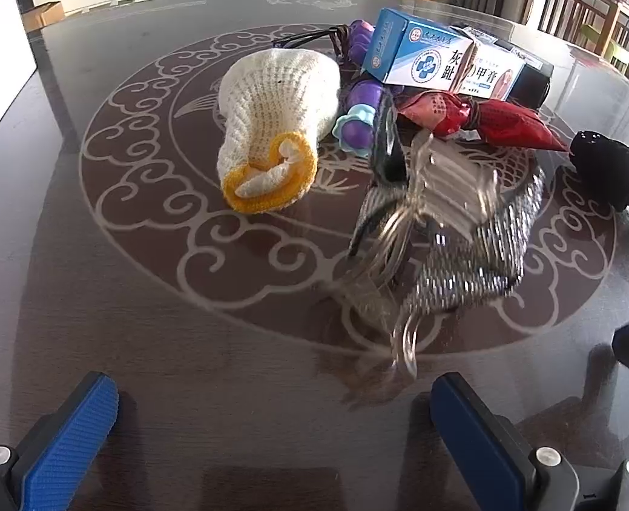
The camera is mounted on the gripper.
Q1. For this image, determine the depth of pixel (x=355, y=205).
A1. The camera is 15.8 centimetres from pixel (x=355, y=205).

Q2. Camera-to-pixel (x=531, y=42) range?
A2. Somewhere near 42.1 centimetres.

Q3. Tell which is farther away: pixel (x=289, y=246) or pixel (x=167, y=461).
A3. Pixel (x=289, y=246), by depth.

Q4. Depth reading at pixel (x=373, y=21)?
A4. About 34.0 centimetres.

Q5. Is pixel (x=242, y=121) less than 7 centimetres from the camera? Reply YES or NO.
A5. NO.

